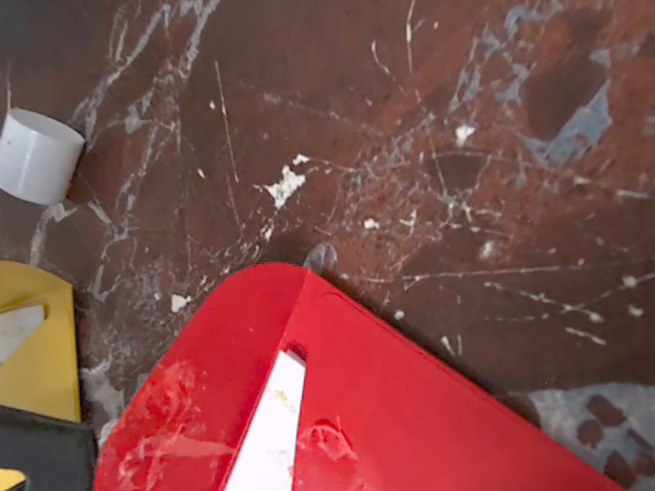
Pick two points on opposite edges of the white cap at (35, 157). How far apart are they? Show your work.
True size ≈ 2.7 cm
Edges: (19, 200), (50, 118)
Size in pixels = √((50 − 19)² + (200 − 118)²) = 88 px
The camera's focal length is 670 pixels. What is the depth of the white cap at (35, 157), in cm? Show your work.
Distance from the camera = focal length × true size / size in pixels = 670 × 2.7 / 88 = 20.6 cm
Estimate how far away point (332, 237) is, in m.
0.169
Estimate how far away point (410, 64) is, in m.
0.159
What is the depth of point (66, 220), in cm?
23.4
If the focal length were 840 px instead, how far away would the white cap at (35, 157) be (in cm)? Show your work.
Distance from the camera = focal length × true size / size in pixels = 840 × 2.7 / 88 = 25.8 cm
